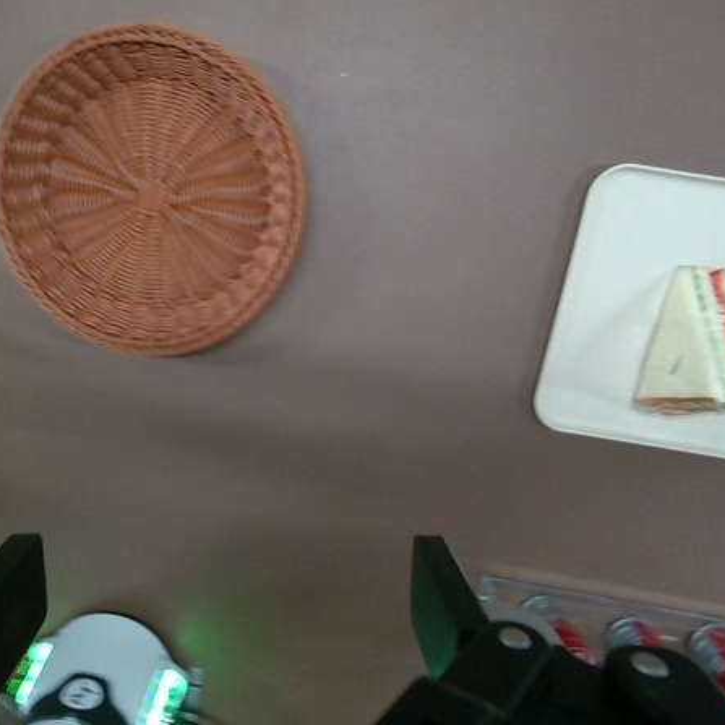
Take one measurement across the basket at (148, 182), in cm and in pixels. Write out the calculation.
Physical size ≈ 29.2 cm
Opposite edges: (146, 25), (146, 354)
Apparent size = 354 - 25 = 329 px
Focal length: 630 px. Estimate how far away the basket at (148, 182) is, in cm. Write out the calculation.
Depth = focal length * physical size / apparent size = 630 * 29.2 / 329 = 55.9 cm
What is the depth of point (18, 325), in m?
0.67
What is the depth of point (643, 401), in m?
0.62
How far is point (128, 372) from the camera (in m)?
0.67
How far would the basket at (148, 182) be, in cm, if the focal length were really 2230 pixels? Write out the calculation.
Depth = focal length * physical size / apparent size = 2230 * 29.2 / 329 = 197.9 cm
